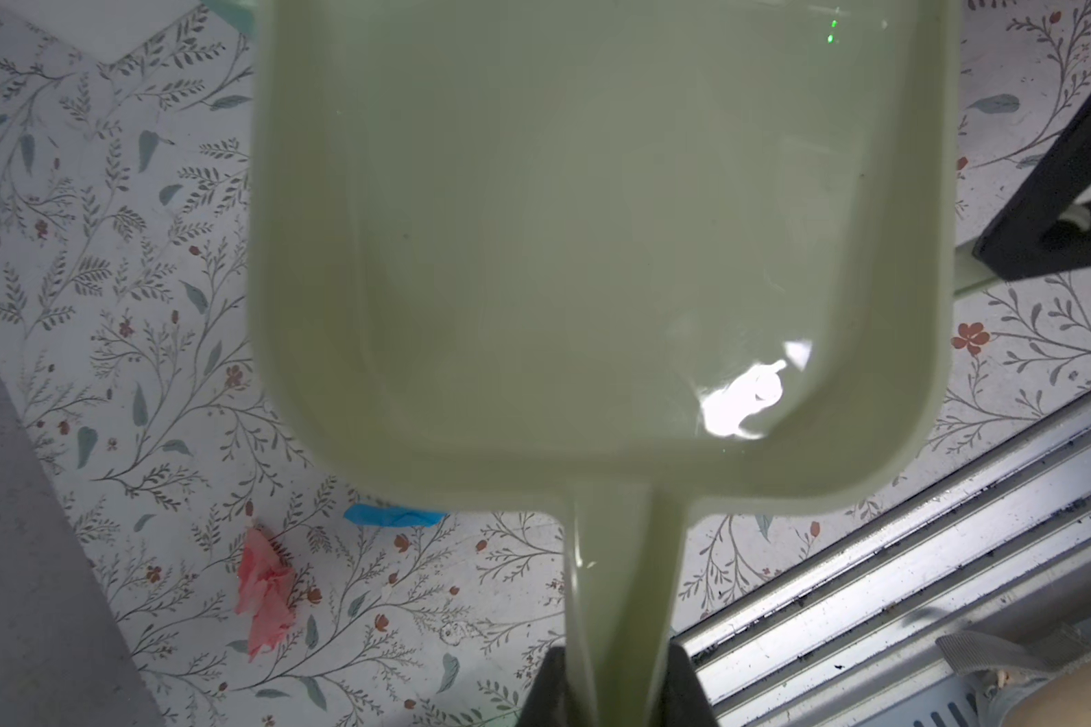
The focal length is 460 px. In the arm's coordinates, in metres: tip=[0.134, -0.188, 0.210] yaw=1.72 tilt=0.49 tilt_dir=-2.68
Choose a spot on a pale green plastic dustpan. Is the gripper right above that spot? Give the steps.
Pale green plastic dustpan: pixel (605, 221)
Where the gripper would land: (661, 492)
Error right in the picture ≈ -0.001 m
Error up in the picture ≈ 0.088 m
Picture right, in the arm's axes = (cos(yaw), sin(yaw)) = (cos(1.72), sin(1.72)) = (-0.149, 0.989)
Picture up, in the arm's axes = (-sin(yaw), cos(yaw)) = (-0.989, -0.149)
Move = error right · picture right + error up · picture up = -0.001 · (-0.149, 0.989) + 0.088 · (-0.989, -0.149) = (-0.087, -0.014) m
New position = tip + move = (0.134, -0.188) + (-0.087, -0.014) = (0.047, -0.202) m
Length of the move = √((-0.087)² + (-0.014)²) = 0.088 m
Lined up (within 0.02 m)? 0.088 ≥ 0.02, so no
